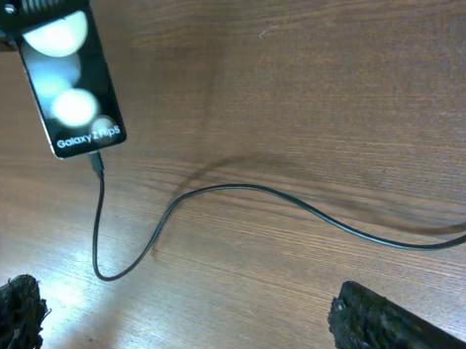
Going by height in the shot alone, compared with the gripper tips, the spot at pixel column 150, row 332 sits lower.
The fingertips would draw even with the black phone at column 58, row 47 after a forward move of 8.3 in.
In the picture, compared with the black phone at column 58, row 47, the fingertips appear lower.
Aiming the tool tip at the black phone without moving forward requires 4.3 in left and 2.3 in up.
